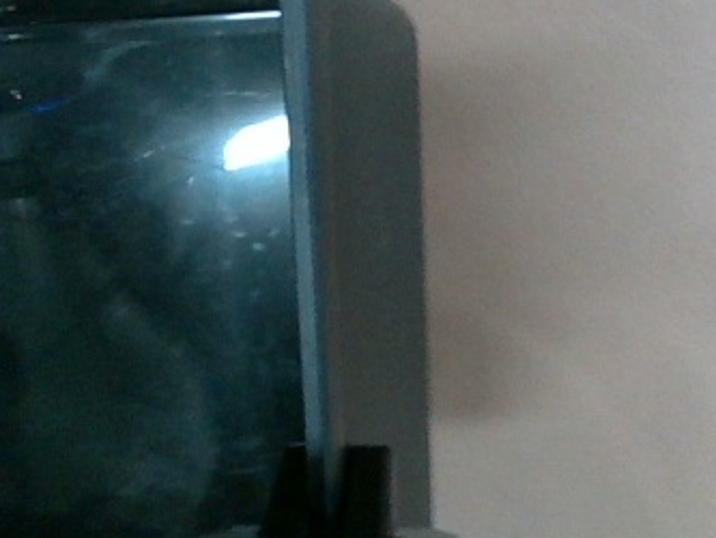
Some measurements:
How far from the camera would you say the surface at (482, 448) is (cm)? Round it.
I'd estimate 28 centimetres.

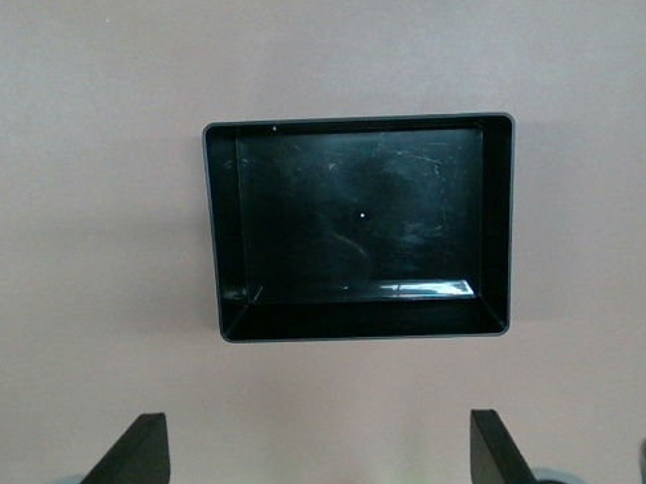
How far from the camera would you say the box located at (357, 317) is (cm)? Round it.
I'd estimate 62 centimetres.

